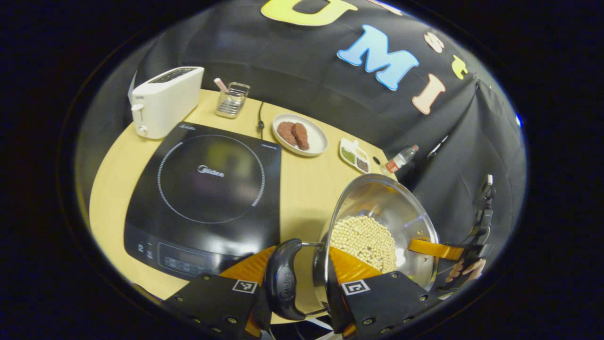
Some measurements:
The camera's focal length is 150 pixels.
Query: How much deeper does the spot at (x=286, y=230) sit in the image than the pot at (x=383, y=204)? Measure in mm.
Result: about 52 mm
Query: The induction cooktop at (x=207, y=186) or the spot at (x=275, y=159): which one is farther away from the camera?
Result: the spot at (x=275, y=159)
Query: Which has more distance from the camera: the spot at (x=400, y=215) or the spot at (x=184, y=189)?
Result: the spot at (x=400, y=215)
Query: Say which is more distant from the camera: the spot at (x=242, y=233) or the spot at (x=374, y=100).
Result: the spot at (x=374, y=100)
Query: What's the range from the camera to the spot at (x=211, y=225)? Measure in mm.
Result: about 189 mm
